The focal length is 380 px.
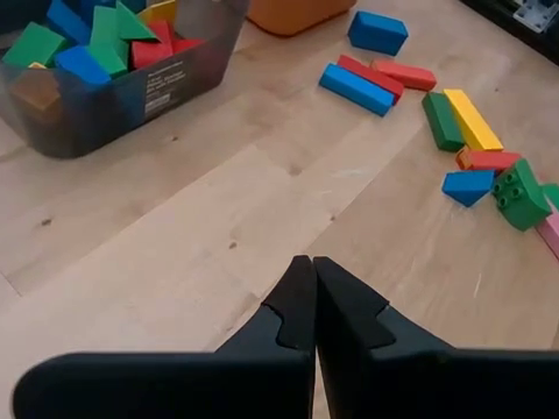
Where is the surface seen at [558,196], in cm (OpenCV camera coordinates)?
(27.7, -1.3, 37.8)

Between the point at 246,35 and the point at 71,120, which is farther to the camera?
the point at 246,35

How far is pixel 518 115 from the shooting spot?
0.47 metres

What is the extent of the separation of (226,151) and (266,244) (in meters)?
0.09

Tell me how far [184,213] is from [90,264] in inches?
2.71

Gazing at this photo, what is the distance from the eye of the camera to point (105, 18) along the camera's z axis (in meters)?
0.30

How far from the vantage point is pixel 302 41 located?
0.43 m

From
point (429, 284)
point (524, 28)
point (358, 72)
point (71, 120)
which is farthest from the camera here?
point (524, 28)

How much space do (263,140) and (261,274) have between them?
0.406ft

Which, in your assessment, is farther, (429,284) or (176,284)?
(429,284)

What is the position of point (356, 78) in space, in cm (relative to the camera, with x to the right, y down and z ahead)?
(7.9, -13.4, 38.9)

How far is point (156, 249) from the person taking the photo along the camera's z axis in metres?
0.24

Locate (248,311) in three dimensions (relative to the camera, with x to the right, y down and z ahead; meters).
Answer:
(-0.020, 0.065, 0.238)

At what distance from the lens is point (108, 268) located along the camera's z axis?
228 millimetres

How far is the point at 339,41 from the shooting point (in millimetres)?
449

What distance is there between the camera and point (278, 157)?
31.8 centimetres

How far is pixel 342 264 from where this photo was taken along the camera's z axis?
278mm

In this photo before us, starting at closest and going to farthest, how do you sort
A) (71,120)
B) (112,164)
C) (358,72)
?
1. (71,120)
2. (112,164)
3. (358,72)

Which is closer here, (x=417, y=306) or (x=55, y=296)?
(x=55, y=296)

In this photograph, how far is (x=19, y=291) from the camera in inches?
8.11

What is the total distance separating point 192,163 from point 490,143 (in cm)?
30.2

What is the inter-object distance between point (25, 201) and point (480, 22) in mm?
671

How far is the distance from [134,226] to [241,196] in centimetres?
8.0
